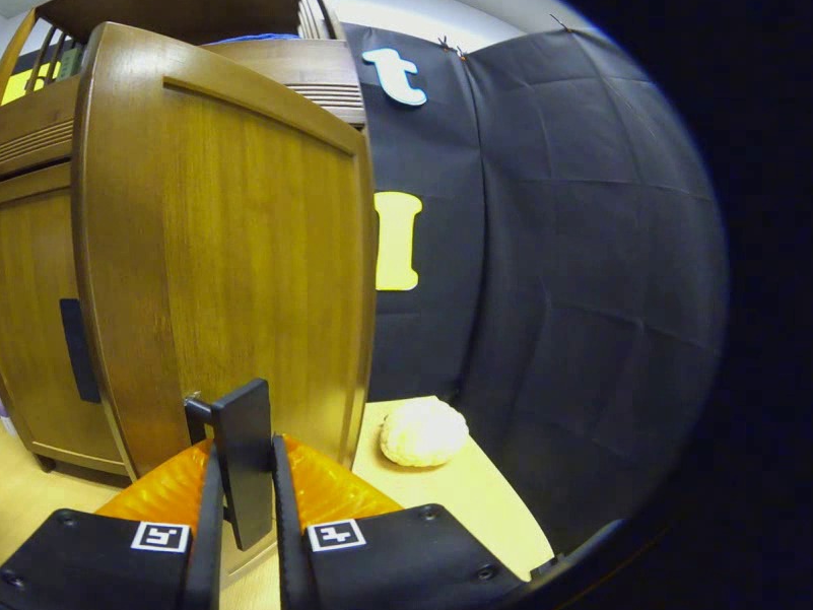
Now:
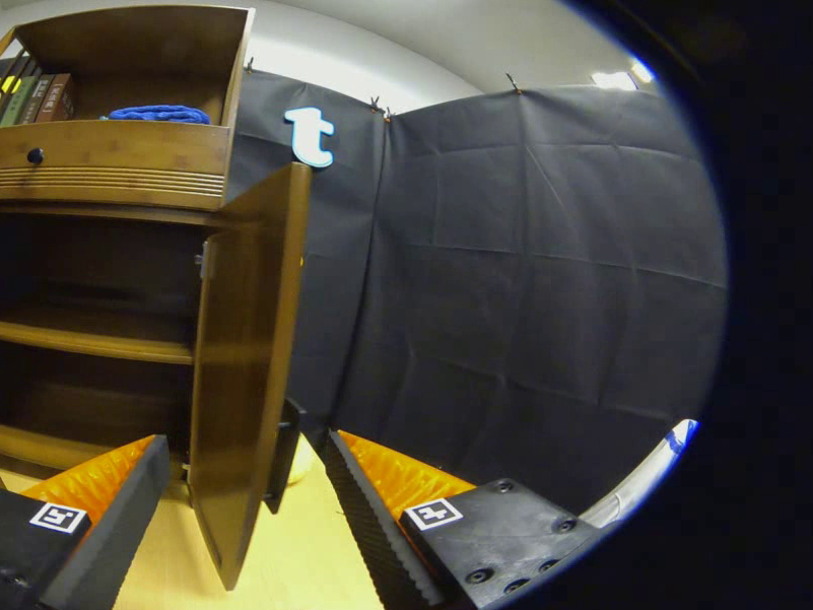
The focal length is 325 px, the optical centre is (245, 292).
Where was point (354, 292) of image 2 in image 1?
[479, 239]
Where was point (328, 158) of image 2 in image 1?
[421, 96]
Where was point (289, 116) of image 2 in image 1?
[368, 57]
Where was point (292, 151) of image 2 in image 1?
[384, 92]
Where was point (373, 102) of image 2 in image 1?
[442, 41]
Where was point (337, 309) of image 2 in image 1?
[464, 258]
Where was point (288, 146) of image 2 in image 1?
[378, 86]
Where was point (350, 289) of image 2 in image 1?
[474, 236]
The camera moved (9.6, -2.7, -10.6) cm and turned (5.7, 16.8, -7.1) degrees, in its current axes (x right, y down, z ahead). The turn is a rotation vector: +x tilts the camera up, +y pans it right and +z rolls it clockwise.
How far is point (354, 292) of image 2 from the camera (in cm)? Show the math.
Match in image 1: (479, 239)
Lens distortion: too large to triangulate
Estimated depth ≈ 121.2 cm
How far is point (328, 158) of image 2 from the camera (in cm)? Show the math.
Match in image 1: (421, 96)
Lens distortion: too large to triangulate
Estimated depth ≈ 109.0 cm
